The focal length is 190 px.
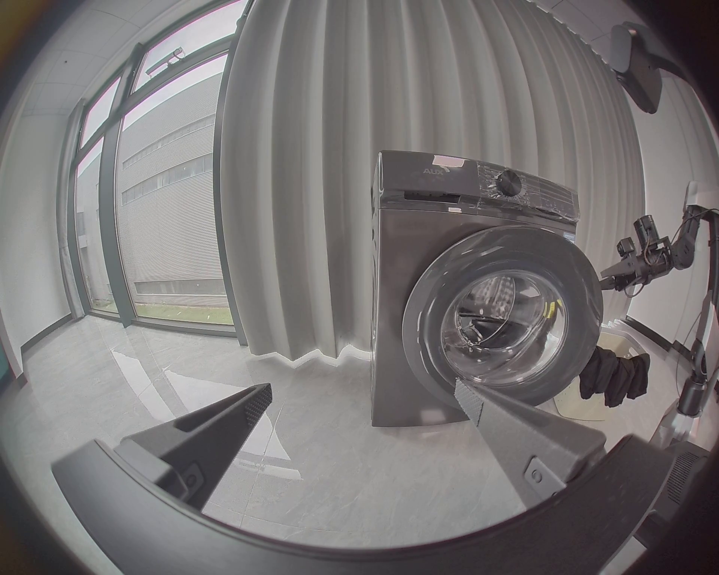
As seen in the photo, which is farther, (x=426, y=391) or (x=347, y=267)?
(x=347, y=267)

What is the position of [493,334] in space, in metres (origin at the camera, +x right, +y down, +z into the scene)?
(0.415, 0.147, 0.523)

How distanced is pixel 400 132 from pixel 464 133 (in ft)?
0.949

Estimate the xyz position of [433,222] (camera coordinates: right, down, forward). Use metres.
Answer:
(0.154, -0.137, 0.381)

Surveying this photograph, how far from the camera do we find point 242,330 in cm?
103.8

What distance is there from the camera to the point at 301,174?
0.746 metres

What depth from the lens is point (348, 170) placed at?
74.7 cm

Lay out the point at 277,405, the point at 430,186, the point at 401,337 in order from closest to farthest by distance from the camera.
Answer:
the point at 430,186
the point at 401,337
the point at 277,405

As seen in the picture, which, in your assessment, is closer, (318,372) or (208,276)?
(318,372)

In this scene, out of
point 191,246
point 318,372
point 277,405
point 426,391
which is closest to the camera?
point 426,391

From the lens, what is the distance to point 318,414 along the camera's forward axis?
674 mm

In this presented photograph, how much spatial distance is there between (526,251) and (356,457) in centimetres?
76.3

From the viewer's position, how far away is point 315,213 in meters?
0.760

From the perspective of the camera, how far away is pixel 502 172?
0.334m

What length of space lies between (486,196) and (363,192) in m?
0.524

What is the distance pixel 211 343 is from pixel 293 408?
815mm

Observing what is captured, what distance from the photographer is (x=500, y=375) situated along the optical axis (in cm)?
46.8

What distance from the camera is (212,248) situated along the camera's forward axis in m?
1.070

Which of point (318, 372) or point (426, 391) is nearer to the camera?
point (426, 391)

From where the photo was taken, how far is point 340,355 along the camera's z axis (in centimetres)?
103.4

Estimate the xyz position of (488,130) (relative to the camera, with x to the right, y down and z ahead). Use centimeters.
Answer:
(61.0, -74.3, 64.7)

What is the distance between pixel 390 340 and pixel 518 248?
0.379 metres

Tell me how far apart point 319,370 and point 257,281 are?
53.3cm
